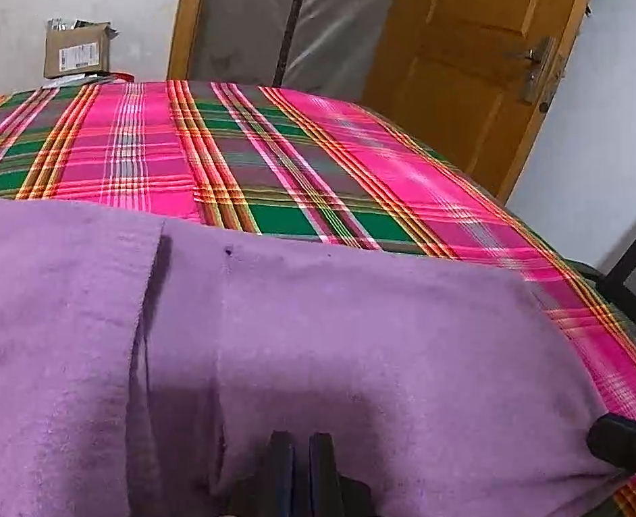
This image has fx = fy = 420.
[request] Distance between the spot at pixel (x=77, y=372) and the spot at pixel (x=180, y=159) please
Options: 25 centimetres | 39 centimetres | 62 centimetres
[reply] 25 centimetres
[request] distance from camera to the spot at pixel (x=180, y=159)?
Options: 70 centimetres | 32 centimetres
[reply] 32 centimetres
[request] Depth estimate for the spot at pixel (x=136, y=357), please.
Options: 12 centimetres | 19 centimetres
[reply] 12 centimetres
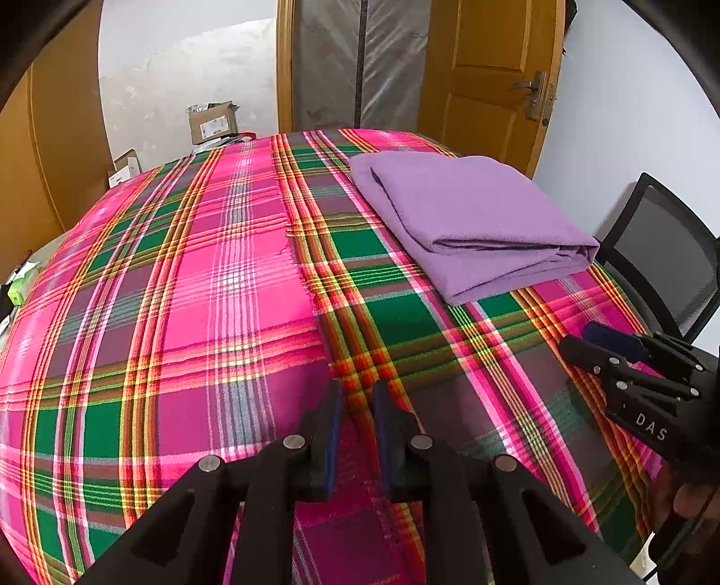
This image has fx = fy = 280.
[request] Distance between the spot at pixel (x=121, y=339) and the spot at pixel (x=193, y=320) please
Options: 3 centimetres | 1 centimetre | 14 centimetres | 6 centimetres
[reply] 6 centimetres
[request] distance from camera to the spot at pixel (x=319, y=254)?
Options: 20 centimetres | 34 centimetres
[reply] 20 centimetres
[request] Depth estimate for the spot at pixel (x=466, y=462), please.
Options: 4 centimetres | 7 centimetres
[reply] 7 centimetres
